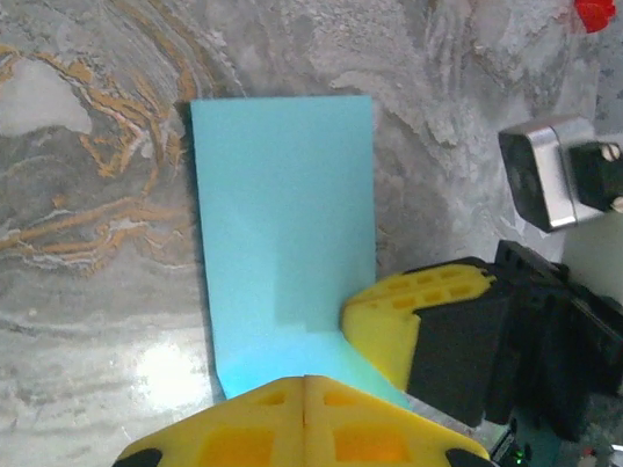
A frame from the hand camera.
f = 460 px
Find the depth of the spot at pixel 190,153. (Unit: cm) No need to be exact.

Approx. 14cm

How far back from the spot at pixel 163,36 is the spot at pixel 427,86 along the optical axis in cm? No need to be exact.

Approx. 11cm

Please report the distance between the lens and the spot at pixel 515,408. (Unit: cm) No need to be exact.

Approx. 19cm

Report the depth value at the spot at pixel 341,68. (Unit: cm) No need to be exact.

Approx. 19cm

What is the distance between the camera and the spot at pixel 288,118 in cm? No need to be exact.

Approx. 17cm

